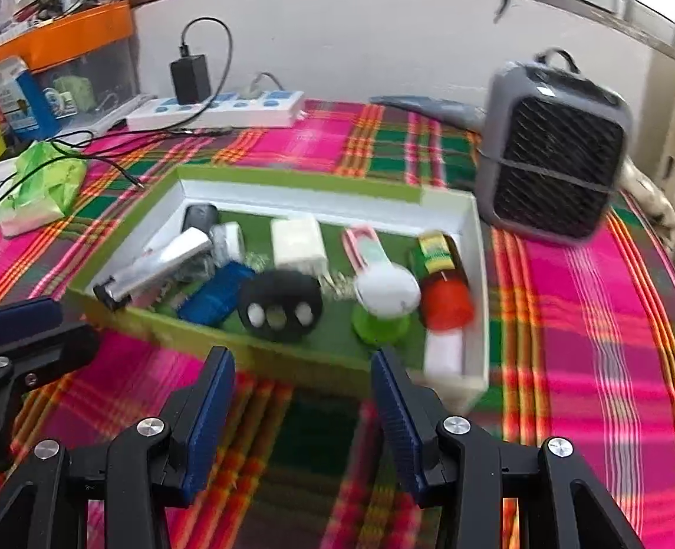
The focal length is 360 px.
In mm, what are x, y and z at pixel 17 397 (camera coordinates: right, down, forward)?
(-97, 40, 75)

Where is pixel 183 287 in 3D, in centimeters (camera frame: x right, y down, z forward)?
(-10.1, 0.9, 22.4)

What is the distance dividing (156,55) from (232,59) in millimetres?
172

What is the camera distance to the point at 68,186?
295 mm

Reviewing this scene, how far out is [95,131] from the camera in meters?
0.469

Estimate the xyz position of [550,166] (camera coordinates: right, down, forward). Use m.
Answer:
(0.150, -0.073, 0.214)

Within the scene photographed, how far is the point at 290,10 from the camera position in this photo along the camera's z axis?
48.7 centimetres

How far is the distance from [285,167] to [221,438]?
25.6 centimetres

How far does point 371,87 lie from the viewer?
1.855 feet

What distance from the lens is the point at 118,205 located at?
0.296 meters

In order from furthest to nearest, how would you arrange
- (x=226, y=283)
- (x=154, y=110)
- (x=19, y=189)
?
1. (x=154, y=110)
2. (x=19, y=189)
3. (x=226, y=283)

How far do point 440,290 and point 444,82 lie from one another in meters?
0.495

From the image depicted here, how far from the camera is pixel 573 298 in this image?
0.724ft

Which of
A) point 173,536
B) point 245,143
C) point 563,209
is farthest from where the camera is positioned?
point 245,143

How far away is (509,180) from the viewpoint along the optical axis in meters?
0.232

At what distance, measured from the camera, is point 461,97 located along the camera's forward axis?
0.545 meters

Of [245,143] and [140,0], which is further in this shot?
[140,0]

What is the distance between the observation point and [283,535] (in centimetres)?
12.7

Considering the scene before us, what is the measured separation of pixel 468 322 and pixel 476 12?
1.730 ft

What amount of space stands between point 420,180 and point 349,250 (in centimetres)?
12.8

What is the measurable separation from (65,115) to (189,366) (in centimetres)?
61.3

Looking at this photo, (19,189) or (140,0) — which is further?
(140,0)

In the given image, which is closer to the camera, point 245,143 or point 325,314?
point 325,314
